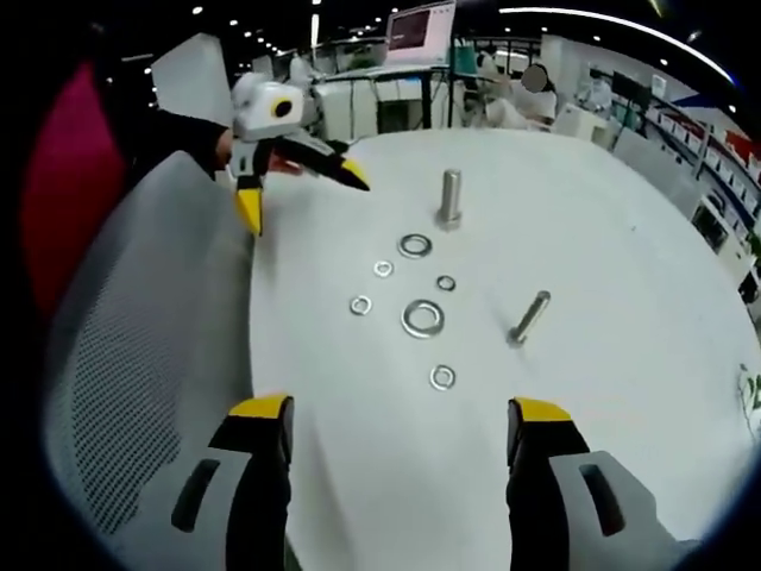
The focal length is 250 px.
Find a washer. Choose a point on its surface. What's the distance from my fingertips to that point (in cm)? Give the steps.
Where the fingertips would meet: at (396, 406), depth ≈ 12.5 cm
Washer: at (416, 246), depth ≈ 26.4 cm
Forward = object depth - fingertip depth = 26.4 - 12.5 = 13.9 cm
Right of the fingertips ≈ 2.6 cm
Down from the fingertips ≈ -10.9 cm
Distance = √(forward² + right² + down²) = √(13.9² + 2.6² + (-10.9)²) = 17.9 cm
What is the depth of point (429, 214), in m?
0.300
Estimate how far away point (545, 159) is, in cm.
43.9
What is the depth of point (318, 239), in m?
0.283
